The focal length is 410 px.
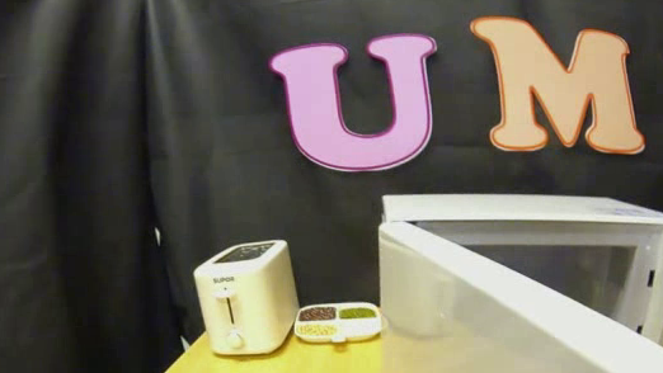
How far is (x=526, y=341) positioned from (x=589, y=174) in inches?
27.05

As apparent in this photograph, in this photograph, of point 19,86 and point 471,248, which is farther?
point 19,86

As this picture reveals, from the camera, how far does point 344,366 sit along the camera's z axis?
19.12 inches

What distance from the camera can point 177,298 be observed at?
0.75 m

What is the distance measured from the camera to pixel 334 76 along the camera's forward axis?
29.42 inches

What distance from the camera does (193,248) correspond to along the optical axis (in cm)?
75.5

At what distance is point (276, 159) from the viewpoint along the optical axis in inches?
30.78

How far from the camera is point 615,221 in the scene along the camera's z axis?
350mm

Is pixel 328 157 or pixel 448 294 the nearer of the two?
pixel 448 294

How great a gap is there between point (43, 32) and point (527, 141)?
0.91 metres

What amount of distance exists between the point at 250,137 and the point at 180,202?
0.647 ft

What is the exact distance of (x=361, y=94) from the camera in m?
0.74

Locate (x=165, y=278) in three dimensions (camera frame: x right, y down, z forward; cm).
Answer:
(-33.2, 19.8, 74.4)

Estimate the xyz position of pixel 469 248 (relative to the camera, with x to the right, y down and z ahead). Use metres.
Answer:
(0.134, 0.061, 0.373)

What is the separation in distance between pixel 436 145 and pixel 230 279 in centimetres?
45.0

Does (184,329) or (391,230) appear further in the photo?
(184,329)

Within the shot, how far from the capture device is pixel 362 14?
2.384 feet

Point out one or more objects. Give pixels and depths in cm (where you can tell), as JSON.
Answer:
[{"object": "white toaster", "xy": [245, 297], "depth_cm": 51.9}, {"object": "microwave oven", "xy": [584, 249]}, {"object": "small divided dish", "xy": [338, 320], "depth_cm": 59.7}]
